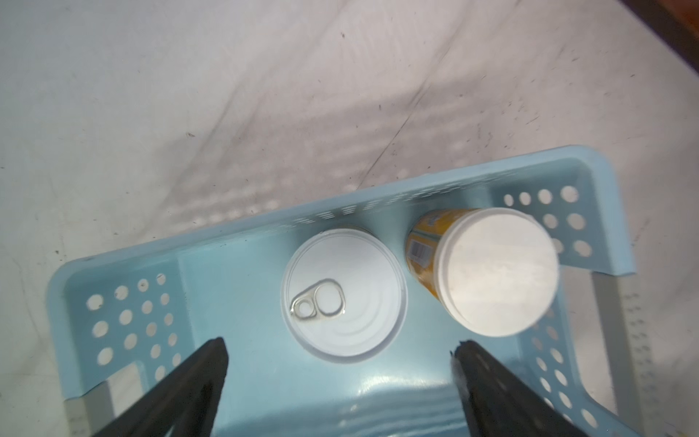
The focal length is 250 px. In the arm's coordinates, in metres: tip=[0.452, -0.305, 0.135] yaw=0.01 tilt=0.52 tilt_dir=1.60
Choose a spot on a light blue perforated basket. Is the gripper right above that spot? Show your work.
Light blue perforated basket: at (207, 275)
Where the gripper would land: (344, 310)
Offset right in the picture ≈ -0.116 m
Offset up in the picture ≈ 0.009 m
Picture right, in the arm's axes = (cos(yaw), sin(yaw)) = (cos(0.01), sin(0.01)) = (1.000, 0.010)
Picture up, in the arm's axes = (-sin(yaw), cos(yaw)) = (-0.010, 1.000)
Move = offset right * picture right + offset up * picture up = -0.116 * (1.000, 0.010) + 0.009 * (-0.010, 1.000) = (-0.116, 0.008) m
Target = tip + move = (0.452, -0.305) + (-0.116, 0.008) = (0.336, -0.297) m
Distance to move = sqrt((-0.116)^2 + 0.008^2) = 0.116 m
Lined up (within 0.02 m)? 0.116 >= 0.02, so no
